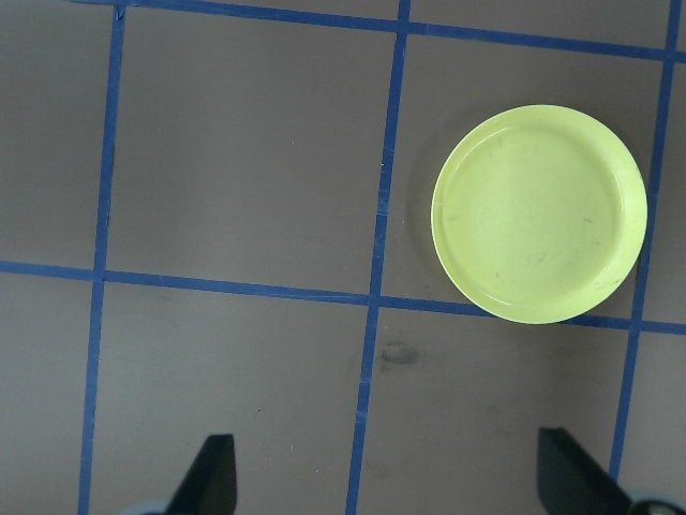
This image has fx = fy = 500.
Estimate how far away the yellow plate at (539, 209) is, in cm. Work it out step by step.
True span ≈ 18.5 cm
Opposite edges: (538, 105), (538, 322)
Apparent span = 322 − 105 = 217 px
Distance from the camera = focal length × true span / apparent span = 500 × 18.5 / 217 = 42.6 cm
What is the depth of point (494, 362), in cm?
44.8
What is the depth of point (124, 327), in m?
0.441
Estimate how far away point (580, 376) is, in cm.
45.0
